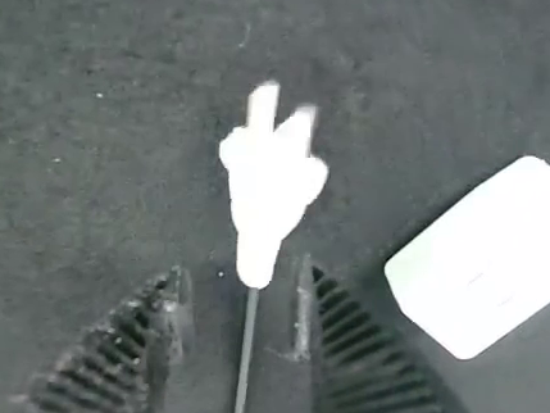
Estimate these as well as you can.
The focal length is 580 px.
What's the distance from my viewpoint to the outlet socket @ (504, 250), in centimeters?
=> The outlet socket @ (504, 250) sits about 15.2 centimeters away.
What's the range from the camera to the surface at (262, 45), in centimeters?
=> Roughly 14.1 centimeters from the viewpoint.
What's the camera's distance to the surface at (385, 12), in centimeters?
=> Looks like 14.0 centimeters.
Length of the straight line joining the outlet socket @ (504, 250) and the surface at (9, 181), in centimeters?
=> My estimate is 13.0 centimeters.
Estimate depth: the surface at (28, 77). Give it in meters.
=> 0.139 meters.
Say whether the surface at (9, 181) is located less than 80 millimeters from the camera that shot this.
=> no
